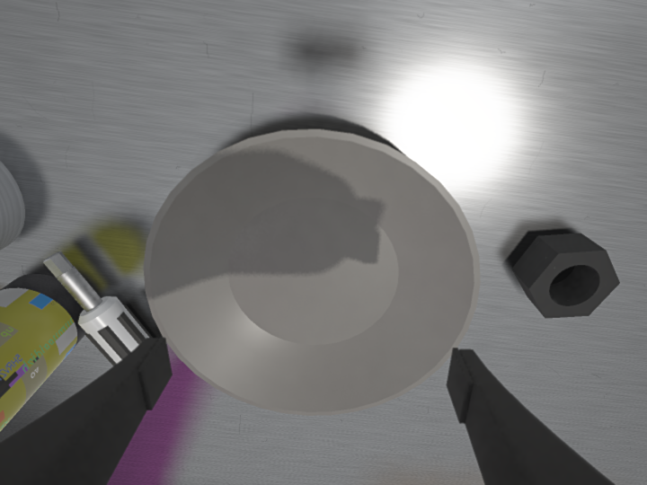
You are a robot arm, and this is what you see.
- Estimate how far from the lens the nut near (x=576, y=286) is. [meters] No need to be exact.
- The nut near (x=576, y=286) sits about 0.20 meters away.
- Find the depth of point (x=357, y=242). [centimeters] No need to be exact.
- 20 centimeters, roughly.
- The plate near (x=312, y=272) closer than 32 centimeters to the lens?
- yes
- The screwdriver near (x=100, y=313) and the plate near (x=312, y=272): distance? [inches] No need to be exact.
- 5 inches or so.
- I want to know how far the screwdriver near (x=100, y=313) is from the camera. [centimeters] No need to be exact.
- It's roughly 20 centimeters from the lens.
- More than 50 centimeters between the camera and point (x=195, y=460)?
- no
